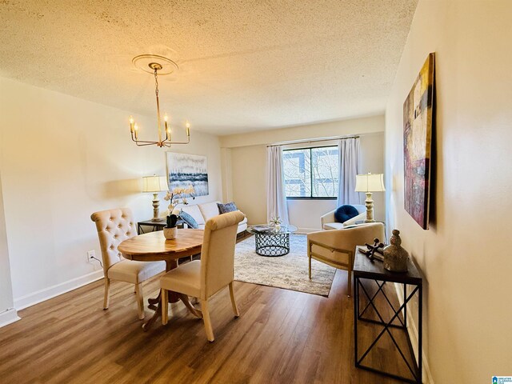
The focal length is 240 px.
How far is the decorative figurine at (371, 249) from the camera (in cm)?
191.1
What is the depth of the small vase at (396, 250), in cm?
160.4
